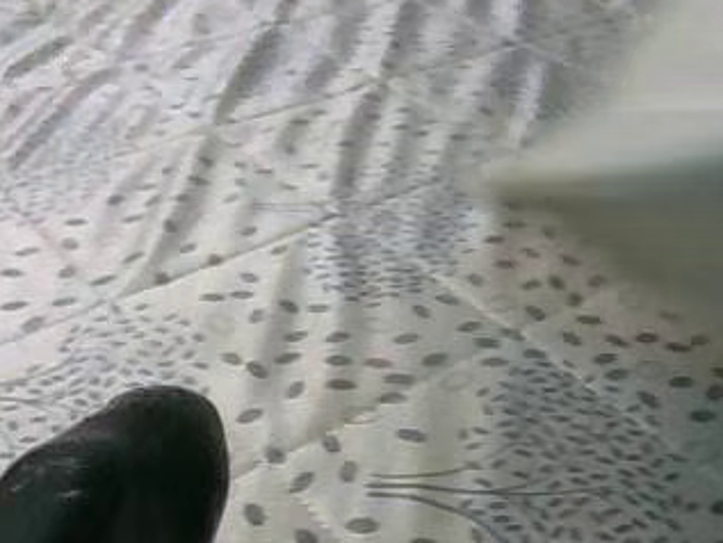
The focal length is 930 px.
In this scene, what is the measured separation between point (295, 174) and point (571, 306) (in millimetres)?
142

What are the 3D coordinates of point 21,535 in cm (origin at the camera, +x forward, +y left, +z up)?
(6.9, 2.5, -1.9)

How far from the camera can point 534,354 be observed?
30.6 cm

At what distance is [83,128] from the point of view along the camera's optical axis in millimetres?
449

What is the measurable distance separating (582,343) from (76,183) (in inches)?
8.78

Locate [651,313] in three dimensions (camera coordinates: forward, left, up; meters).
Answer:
(0.324, -0.103, -0.015)

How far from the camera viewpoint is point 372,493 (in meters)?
0.257

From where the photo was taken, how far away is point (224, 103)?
0.471m

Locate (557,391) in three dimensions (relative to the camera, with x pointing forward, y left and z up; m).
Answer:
(0.290, -0.062, -0.038)

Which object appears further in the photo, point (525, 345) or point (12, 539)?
point (525, 345)

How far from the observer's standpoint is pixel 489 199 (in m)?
0.389

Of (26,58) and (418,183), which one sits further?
(26,58)

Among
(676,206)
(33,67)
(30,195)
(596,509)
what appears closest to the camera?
(676,206)

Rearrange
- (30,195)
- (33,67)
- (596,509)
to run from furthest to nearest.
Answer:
(33,67) > (30,195) > (596,509)

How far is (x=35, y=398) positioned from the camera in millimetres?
295

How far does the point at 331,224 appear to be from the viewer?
1.233 feet

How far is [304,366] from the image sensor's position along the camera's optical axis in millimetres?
303

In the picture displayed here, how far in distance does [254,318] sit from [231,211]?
7.3 cm

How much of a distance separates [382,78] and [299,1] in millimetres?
125

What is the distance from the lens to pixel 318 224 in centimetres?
37.6

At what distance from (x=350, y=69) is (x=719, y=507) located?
1.074 feet

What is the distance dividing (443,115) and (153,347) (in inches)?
8.09

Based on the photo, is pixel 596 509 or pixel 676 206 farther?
pixel 596 509
